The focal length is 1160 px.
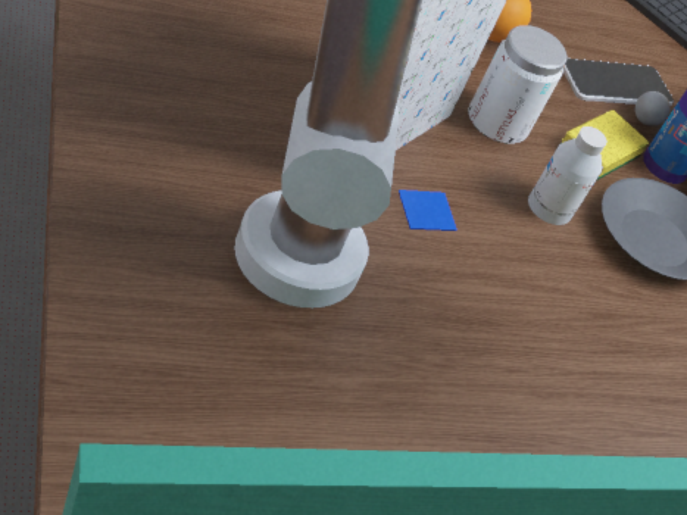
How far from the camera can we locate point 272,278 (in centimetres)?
103.3

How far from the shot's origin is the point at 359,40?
0.862 meters

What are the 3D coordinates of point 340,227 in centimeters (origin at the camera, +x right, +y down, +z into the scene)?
(-0.2, -2.6, 98.6)

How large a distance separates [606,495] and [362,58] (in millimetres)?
401

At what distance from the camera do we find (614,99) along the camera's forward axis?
1.412 m

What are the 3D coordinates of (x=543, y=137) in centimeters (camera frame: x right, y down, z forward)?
(23.3, -14.0, 132.9)

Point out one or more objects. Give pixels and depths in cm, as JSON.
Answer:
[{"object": "ball", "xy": [652, 108], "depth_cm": 137.7}, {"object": "tile", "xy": [427, 211], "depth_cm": 118.6}]

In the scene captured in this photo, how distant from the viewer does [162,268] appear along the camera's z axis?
1.040m

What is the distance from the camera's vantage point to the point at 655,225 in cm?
127.9

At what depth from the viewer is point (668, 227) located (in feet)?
4.212

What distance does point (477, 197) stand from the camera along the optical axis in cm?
122.6

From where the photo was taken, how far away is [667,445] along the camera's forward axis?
1077 millimetres
